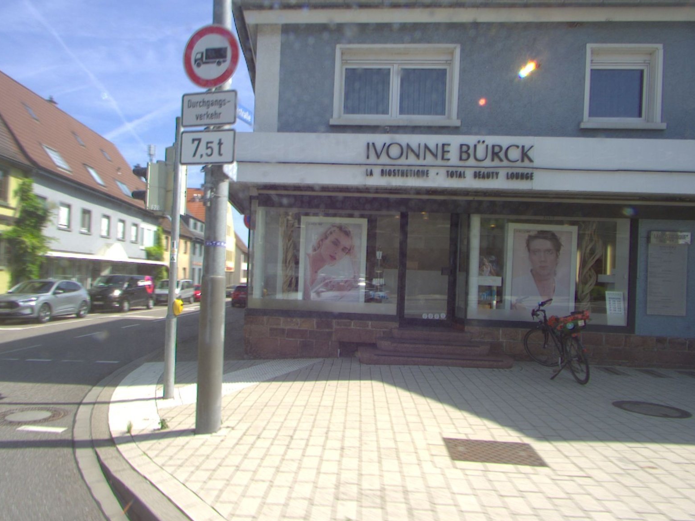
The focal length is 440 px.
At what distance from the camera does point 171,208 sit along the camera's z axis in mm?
6144

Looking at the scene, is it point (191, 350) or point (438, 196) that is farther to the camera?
point (191, 350)

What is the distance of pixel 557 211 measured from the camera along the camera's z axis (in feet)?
25.9

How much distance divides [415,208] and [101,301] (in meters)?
16.6

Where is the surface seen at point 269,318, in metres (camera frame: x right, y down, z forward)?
(-1.51, 1.08, 8.39)

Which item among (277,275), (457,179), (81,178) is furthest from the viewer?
(81,178)

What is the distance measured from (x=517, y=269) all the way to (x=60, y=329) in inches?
520

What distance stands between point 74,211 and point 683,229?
2369 cm

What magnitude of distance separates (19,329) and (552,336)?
1489cm

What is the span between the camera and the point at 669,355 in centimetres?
791

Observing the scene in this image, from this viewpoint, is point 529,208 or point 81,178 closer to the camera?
point 529,208

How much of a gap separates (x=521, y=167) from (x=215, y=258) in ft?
151

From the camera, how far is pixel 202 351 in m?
9.30

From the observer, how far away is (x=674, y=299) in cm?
799

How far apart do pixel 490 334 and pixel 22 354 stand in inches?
364

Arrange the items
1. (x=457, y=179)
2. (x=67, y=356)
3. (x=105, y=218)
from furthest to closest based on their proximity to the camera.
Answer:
(x=105, y=218), (x=67, y=356), (x=457, y=179)

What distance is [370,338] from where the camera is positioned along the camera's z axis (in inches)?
325

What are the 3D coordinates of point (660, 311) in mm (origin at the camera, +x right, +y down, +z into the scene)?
(5430, 855, 7977)

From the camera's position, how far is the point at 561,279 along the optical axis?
28.5 ft

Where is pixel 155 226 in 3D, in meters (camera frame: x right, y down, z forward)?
(-15.36, -2.65, 34.36)

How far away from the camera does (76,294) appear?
1710 centimetres

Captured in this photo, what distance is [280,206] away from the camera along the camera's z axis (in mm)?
8240

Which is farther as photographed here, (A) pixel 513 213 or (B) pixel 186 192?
(A) pixel 513 213
